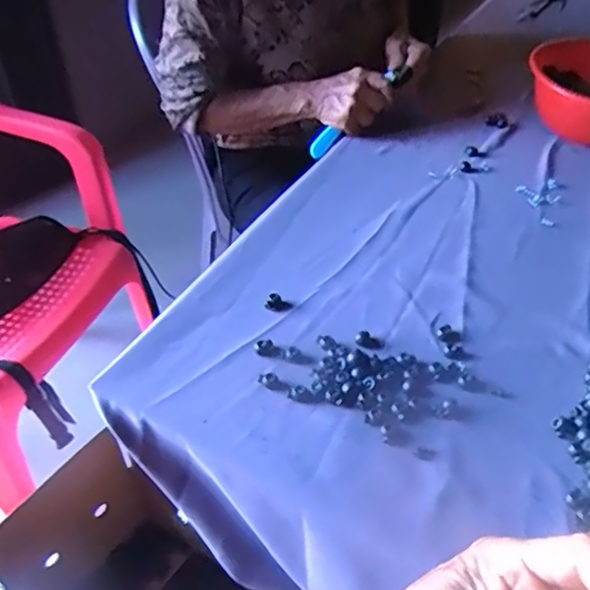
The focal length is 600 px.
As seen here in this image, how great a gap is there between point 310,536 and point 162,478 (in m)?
0.160

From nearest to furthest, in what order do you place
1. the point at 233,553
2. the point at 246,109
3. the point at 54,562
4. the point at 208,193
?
the point at 233,553, the point at 54,562, the point at 246,109, the point at 208,193

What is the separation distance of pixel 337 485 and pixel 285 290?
0.789 feet

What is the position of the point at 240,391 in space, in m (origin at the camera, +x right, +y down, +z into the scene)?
(-0.051, 0.093, 0.559)

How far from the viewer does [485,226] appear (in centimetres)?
77.5

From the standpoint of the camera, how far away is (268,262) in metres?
0.707

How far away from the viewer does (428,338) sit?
615 millimetres

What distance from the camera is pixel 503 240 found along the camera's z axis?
0.749 metres

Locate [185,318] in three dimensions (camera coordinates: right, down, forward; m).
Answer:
(-0.114, 0.026, 0.629)

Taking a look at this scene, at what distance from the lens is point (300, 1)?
893mm

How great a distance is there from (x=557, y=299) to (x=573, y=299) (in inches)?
0.67

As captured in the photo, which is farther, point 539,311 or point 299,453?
point 539,311

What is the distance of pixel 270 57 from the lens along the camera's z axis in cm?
92.8

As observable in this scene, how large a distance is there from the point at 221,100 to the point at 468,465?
65.9cm

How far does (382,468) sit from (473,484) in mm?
78

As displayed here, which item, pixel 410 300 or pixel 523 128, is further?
pixel 523 128

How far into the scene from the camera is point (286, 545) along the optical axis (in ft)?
1.602

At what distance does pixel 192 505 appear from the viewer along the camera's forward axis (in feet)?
1.851

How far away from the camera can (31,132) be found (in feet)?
2.960

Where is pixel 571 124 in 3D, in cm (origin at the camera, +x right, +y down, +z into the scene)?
(40.2, -24.3, 88.1)

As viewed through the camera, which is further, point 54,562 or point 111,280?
point 111,280

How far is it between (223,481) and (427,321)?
274mm

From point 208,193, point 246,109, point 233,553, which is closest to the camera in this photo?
point 233,553
